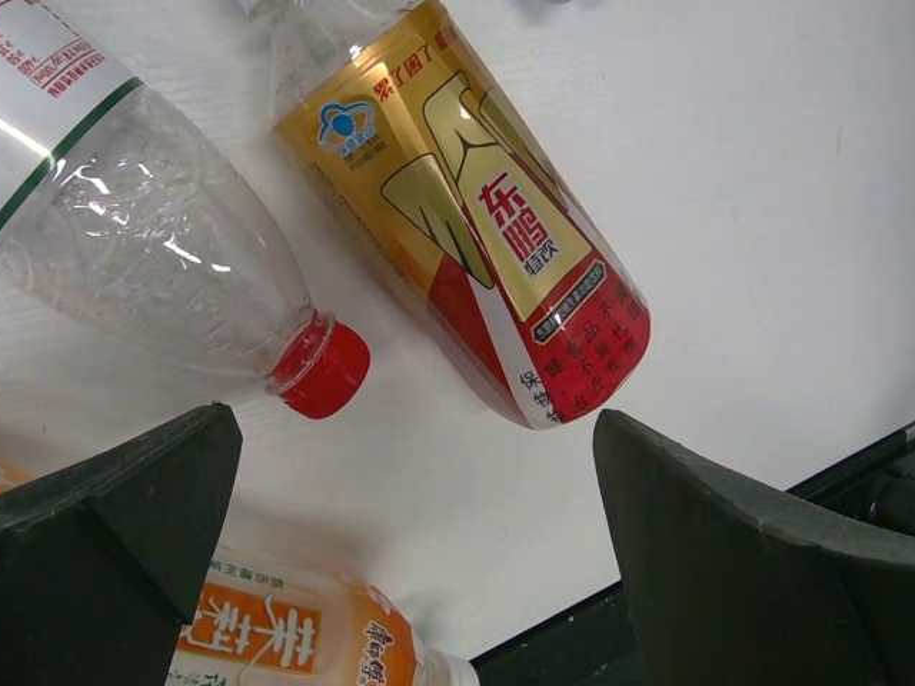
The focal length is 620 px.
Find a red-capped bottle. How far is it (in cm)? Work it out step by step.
Pixel: (135, 243)
Endpoints: (25, 290), (154, 91)
Span in the image = sqrt((154 - 25)^2 + (290 - 91)^2) = 237 px
Physical span ≈ 5.9 cm
Depth = focal length * physical span / span in the image = 620 * 5.9 / 237 = 15.4 cm
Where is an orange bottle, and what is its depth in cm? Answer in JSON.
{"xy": [262, 630], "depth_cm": 18.8}
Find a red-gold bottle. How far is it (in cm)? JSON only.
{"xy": [491, 229], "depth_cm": 18.6}
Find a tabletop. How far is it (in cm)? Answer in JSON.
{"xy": [818, 172], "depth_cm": 35.6}
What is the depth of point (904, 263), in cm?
41.6
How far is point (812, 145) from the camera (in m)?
0.350
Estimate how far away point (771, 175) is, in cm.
33.8
